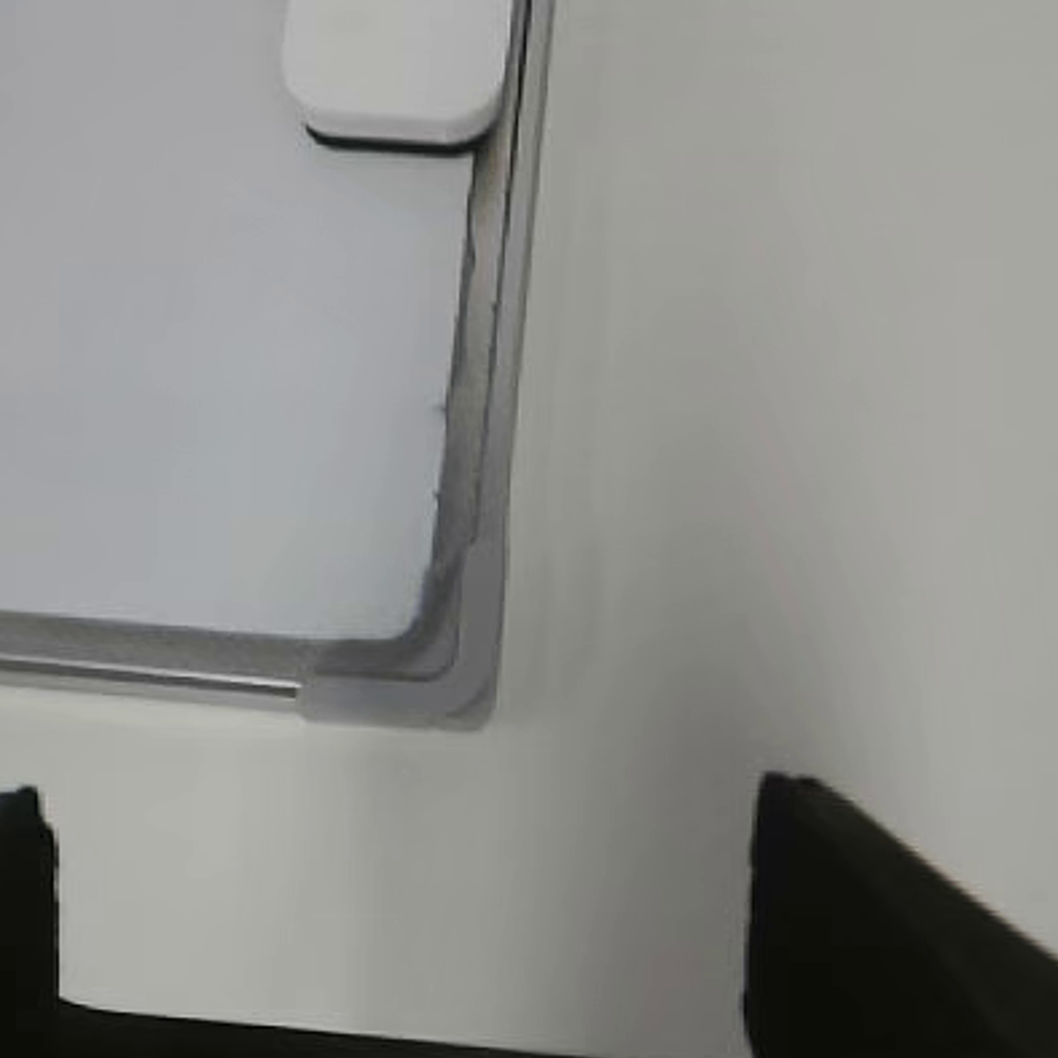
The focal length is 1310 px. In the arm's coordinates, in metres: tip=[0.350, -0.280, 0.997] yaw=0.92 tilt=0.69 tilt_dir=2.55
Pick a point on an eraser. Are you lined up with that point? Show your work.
Eraser: at (396, 68)
Where the gripper would land if it went straight down: (422, 921)
Offset right in the image ≈ -0.004 m
Offset up in the image ≈ 0.241 m
Image right, in the arm's axes = (cos(yaw), sin(yaw)) = (cos(0.92), sin(0.92)) = (0.606, 0.796)
Image up, in the arm's axes = (-sin(yaw), cos(yaw)) = (-0.796, 0.606)
Move = offset right * image right + offset up * image up = -0.004 * (0.606, 0.796) + 0.241 * (-0.796, 0.606) = (-0.194, 0.143) m
New position = tip + move = (0.350, -0.280) + (-0.194, 0.143) = (0.156, -0.137) m
Distance to move = sqrt((-0.194)^2 + 0.143^2) = 0.241 m
Lined up (within 0.02 m)? 0.241 >= 0.02, so no
